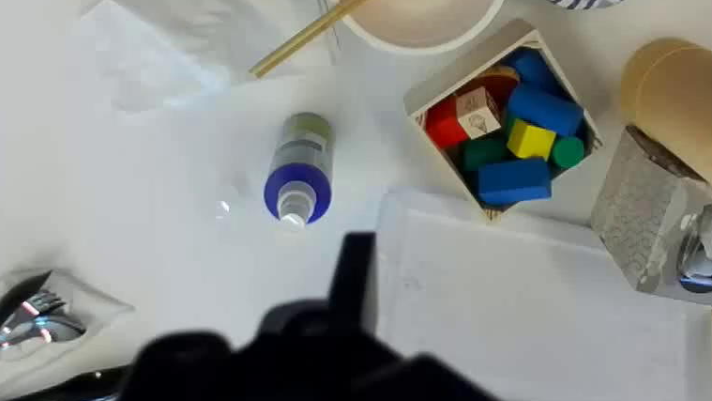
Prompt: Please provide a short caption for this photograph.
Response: Assorted objects on a white tabletop

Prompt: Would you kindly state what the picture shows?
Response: The picture shows a robot or hand-held gripper above a white table holding a bottle, a box of colourful blocks, a white tray and several other household items.

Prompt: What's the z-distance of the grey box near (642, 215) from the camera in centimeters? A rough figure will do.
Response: 59 cm

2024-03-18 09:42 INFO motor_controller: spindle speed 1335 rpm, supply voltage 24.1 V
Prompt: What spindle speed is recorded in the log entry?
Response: 1335 rpm

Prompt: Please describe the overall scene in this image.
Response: A white surface is viewed from above, with a dark, blurred gripper at the bottom edge. A bottle with a purple band stands near the centre, and a wooden box of coloured blocks lies to its right. Around them are a pale bowl, a clear plastic bag, a white tray, metal cutlery at the left and a tan cylindrical object at the right.

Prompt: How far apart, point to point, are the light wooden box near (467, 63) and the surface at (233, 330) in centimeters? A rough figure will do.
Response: 37 cm

